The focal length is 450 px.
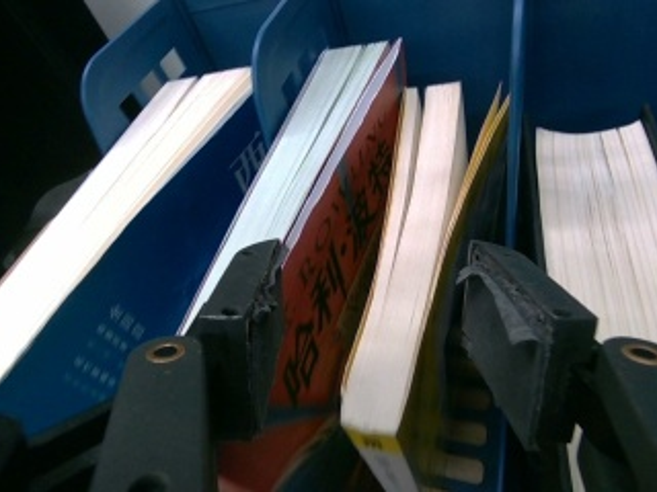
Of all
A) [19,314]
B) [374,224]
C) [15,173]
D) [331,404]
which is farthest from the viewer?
[15,173]

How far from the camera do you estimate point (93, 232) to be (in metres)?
0.155

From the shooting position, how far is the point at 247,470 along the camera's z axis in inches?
3.67

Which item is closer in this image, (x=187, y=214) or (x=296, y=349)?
(x=296, y=349)

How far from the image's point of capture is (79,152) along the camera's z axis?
1.600 meters

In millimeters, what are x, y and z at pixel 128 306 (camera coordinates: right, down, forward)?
(-71, 21, 158)

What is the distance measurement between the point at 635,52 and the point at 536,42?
4.0 cm

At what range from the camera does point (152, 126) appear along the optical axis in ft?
0.645

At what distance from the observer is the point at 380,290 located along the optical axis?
0.125m

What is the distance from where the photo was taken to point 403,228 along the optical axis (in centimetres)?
13.7

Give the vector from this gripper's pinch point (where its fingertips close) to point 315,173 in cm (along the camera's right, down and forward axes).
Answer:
(-1.5, -3.0, 2.9)

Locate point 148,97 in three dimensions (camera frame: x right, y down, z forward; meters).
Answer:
(-0.087, -0.072, 0.216)

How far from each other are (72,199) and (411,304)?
13.9cm

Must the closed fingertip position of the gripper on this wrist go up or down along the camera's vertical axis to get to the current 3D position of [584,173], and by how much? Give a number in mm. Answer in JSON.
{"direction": "up", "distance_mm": 32}

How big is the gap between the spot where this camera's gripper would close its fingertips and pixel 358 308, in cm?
6.5

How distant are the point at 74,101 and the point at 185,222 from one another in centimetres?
152.1

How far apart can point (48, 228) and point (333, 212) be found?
0.109 meters

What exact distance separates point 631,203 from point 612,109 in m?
0.088

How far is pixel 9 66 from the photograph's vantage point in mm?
1366

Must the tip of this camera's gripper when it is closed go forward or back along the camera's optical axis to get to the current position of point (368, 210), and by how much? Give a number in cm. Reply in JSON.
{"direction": "forward", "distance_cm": 6.0}

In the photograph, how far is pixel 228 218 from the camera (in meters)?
0.198

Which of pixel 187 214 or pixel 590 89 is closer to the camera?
pixel 187 214

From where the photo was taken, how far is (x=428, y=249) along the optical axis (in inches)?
5.10

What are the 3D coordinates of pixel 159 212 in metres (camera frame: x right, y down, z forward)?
(-0.061, -0.012, 0.163)

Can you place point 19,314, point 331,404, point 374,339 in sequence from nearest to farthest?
point 374,339, point 19,314, point 331,404

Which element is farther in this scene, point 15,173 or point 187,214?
point 15,173

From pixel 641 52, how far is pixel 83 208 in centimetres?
23.3
